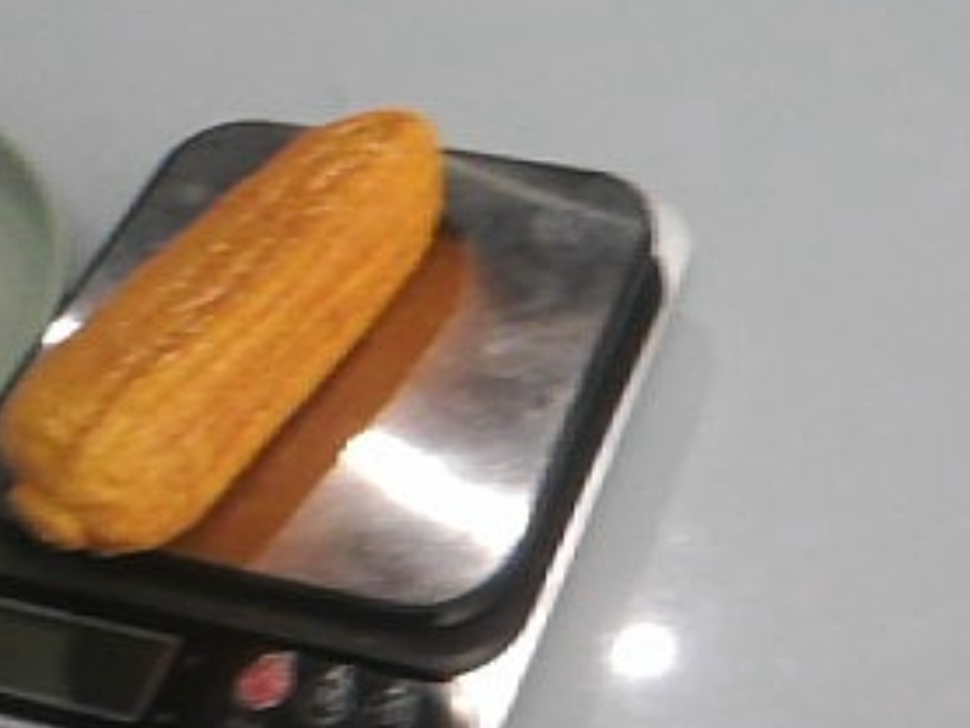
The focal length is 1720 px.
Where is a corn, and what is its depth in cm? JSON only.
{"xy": [131, 428], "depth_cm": 35.2}
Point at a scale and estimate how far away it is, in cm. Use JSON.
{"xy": [323, 649], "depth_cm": 37.5}
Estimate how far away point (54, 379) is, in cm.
35.9
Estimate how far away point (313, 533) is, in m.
0.38
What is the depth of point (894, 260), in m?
0.47
